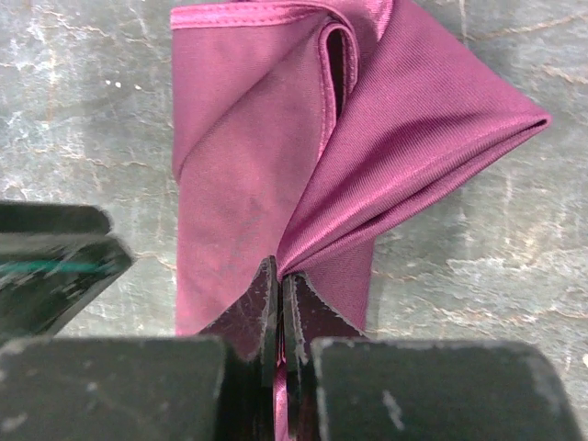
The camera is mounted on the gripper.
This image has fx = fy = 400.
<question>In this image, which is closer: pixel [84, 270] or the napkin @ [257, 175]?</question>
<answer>pixel [84, 270]</answer>
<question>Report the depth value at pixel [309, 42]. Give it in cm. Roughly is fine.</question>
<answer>14 centimetres</answer>
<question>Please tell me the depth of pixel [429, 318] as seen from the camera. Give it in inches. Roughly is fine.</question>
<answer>7 inches</answer>
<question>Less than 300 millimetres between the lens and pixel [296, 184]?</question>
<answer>yep</answer>
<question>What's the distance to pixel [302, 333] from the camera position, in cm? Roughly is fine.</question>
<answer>8 centimetres</answer>
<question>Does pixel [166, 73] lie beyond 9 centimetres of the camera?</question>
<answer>yep</answer>
